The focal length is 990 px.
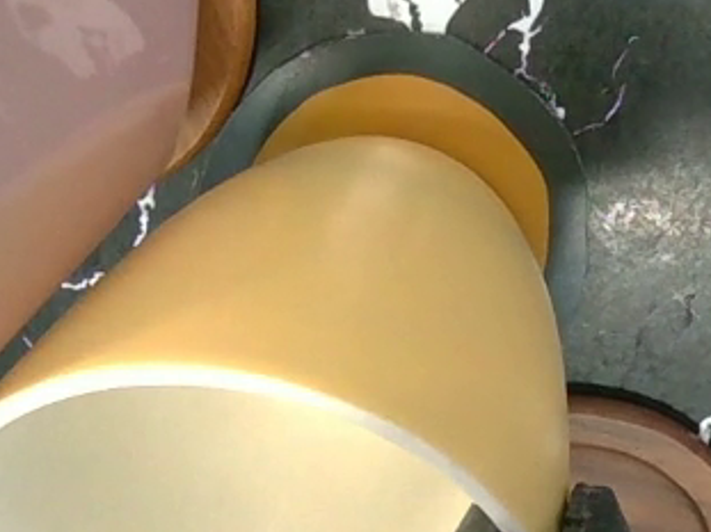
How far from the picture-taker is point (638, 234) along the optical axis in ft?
0.668

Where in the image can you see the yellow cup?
(293,421)

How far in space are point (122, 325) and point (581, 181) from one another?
112 mm

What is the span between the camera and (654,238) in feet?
0.666

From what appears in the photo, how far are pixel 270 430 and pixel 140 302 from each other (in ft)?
0.191

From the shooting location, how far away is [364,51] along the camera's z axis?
201mm

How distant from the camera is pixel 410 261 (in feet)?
0.440

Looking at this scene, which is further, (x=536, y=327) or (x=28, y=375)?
(x=536, y=327)

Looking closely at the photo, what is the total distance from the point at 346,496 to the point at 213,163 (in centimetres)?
8.0

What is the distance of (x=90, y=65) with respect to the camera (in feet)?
0.455

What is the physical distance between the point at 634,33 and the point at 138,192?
0.093 metres

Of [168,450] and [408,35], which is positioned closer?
[168,450]

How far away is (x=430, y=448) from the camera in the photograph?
0.106 m

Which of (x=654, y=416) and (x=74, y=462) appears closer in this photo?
(x=74, y=462)

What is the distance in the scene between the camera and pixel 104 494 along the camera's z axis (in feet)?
0.506

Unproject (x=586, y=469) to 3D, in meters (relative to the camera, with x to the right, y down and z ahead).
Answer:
(0.053, 0.047, 0.224)

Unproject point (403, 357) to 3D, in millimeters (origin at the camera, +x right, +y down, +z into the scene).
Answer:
(6, 10, 115)

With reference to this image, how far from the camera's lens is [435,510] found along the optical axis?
169 mm
